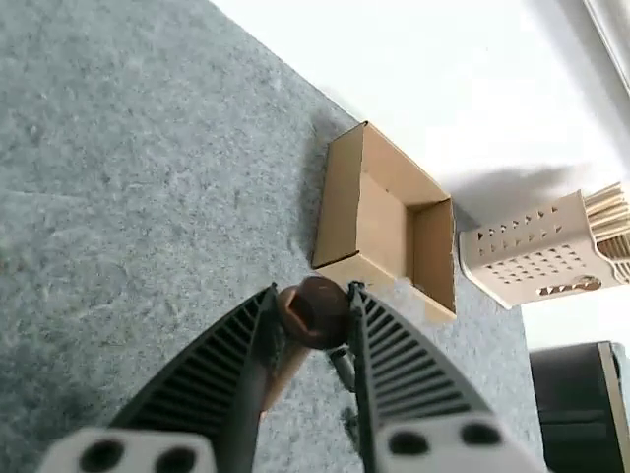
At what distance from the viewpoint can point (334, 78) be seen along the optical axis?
1.554ft

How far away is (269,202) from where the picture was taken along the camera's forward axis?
14.77 inches

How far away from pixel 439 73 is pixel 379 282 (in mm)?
229

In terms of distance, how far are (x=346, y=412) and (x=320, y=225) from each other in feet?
0.53

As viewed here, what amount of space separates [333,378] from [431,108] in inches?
12.40

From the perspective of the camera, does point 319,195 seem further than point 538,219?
No

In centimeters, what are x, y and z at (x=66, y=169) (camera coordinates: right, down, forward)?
(-14.6, -3.9, 26.1)

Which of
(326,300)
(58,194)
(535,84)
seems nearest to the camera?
(326,300)

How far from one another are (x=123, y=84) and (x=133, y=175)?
70mm

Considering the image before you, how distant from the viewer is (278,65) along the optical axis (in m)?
0.45

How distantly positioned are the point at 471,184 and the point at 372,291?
0.938ft

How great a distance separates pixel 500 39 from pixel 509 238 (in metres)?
0.25

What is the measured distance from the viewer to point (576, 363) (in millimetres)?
1099

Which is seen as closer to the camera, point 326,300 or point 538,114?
point 326,300

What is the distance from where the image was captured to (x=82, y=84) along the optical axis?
0.939ft

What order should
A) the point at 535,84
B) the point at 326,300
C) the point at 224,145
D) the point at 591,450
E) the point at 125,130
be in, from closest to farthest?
the point at 326,300, the point at 125,130, the point at 224,145, the point at 535,84, the point at 591,450

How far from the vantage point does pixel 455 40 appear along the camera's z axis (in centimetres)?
42.3

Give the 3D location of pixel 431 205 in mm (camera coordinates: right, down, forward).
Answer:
(139, -37, 533)

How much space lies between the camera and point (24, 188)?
0.789 feet

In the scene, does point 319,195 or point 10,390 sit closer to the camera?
point 10,390

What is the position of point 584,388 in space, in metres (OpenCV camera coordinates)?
(0.646, 0.367, 1.073)

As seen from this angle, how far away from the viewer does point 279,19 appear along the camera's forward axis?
0.42m

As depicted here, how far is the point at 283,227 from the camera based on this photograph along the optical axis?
14.85 inches
